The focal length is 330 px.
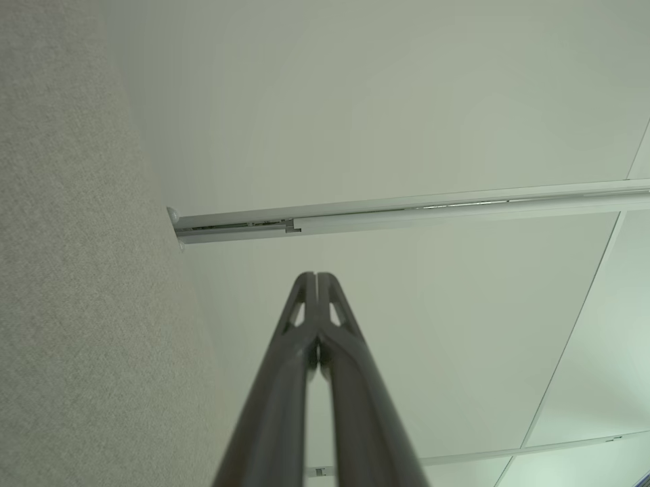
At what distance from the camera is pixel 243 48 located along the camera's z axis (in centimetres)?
58.1

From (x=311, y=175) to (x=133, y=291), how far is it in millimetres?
480

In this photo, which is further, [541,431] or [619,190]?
[541,431]

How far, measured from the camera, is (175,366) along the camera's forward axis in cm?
33.4

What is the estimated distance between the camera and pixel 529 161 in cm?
71.4

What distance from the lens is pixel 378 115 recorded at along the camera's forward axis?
0.65 meters

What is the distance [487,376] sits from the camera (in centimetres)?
101.7

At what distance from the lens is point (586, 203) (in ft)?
2.43

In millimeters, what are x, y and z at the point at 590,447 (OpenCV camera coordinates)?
(1072, 824, 1249)

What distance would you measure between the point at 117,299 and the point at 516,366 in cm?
112.0

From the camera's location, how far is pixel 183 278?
1.342ft

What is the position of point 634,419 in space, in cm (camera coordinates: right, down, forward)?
(119.3, 67.7, 118.2)

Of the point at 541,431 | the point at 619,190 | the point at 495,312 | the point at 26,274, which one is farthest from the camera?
the point at 541,431

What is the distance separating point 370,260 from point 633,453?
1.58 metres

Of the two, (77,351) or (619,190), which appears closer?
(77,351)

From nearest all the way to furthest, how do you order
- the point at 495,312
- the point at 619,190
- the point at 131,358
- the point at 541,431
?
the point at 131,358 → the point at 619,190 → the point at 495,312 → the point at 541,431

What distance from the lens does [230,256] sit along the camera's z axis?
763 millimetres

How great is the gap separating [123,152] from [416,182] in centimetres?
57.0

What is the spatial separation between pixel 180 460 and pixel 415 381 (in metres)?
0.84

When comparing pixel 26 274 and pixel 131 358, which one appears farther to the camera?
pixel 131 358

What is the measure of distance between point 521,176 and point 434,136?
0.23 meters

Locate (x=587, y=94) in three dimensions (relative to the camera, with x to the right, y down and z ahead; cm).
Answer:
(52.3, -29.9, 65.2)

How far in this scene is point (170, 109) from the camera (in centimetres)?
61.8
